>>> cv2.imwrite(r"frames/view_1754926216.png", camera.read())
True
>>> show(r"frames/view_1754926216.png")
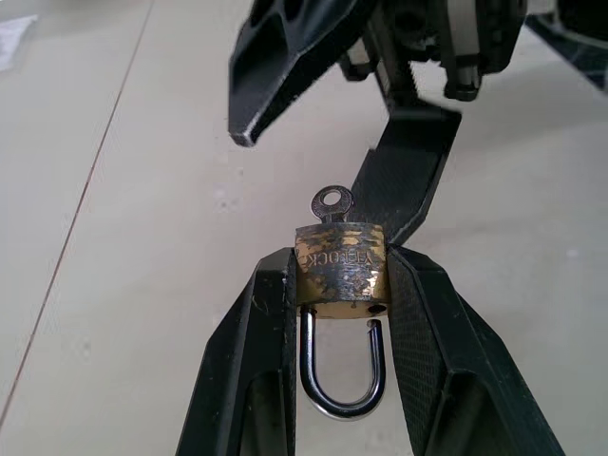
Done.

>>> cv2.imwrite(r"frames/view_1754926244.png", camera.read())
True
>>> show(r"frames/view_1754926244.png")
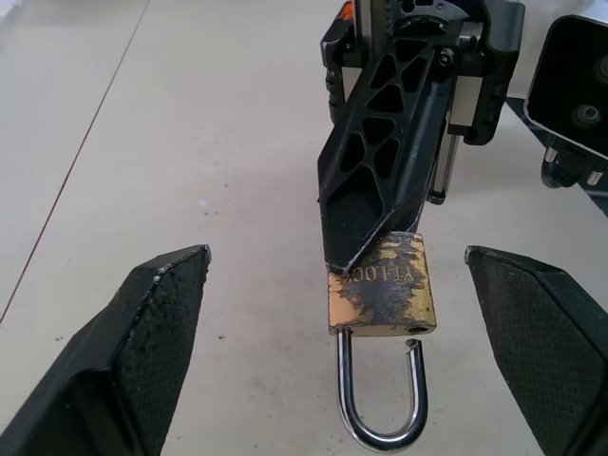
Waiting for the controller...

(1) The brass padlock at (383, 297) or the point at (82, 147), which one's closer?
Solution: The brass padlock at (383, 297) is nearer the lens.
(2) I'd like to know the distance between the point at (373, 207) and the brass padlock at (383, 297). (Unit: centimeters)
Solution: Straight line: 2.3 cm.
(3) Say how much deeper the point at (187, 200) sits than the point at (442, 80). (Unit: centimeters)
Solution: Roughly 16.0 cm farther from the camera.
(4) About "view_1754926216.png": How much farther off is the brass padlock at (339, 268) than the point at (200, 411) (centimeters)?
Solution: The brass padlock at (339, 268) is farther by 3.7 cm.
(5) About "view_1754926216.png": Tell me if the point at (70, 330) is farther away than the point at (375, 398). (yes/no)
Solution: Yes.
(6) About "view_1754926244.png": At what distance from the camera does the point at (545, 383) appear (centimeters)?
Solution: Estimated at 6.9 cm.
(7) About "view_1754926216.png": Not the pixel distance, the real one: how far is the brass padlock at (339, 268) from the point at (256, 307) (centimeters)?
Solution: Somewhere around 2.9 cm.
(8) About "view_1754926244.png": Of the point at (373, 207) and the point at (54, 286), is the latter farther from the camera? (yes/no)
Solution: Yes.
